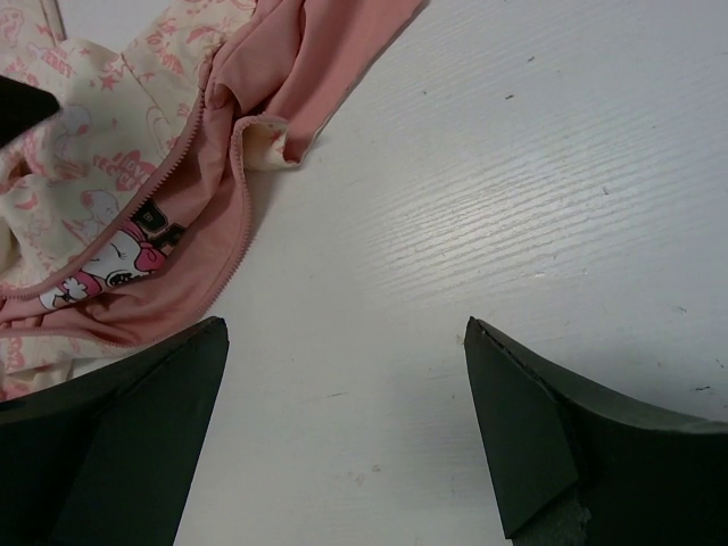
How far from the camera would you say the zipper located at (171, 171) is? A rough figure will do.

0.32 m

Distance between the zipper located at (171, 171) and the surface at (183, 440) please
A rough figure will do.

0.26 m

Need depth of the surface at (64, 520) from the camera. A rough figure will do.

0.07 m

Checking: how far is the surface at (593, 527) from the surface at (262, 511)? A rough figure will do.

0.30 m

Which is nearer in depth, the surface at (262, 511) or the surface at (669, 56)?

The surface at (669, 56)

Range to the surface at (523, 291)? A rough figure will do.

0.24 m

How far into the scene is the surface at (314, 428), counting from the camera? A rough figure will do.

0.30 m

